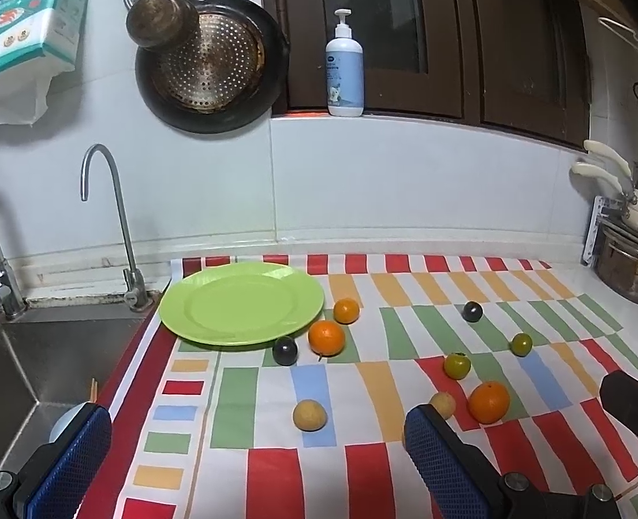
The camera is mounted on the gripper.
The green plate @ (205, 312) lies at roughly 17.4 in from the camera.
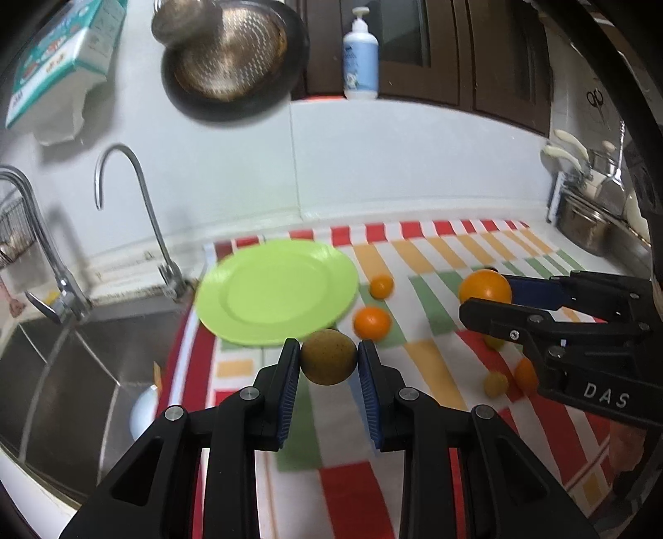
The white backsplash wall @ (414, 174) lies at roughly 16.8 in from the camera.
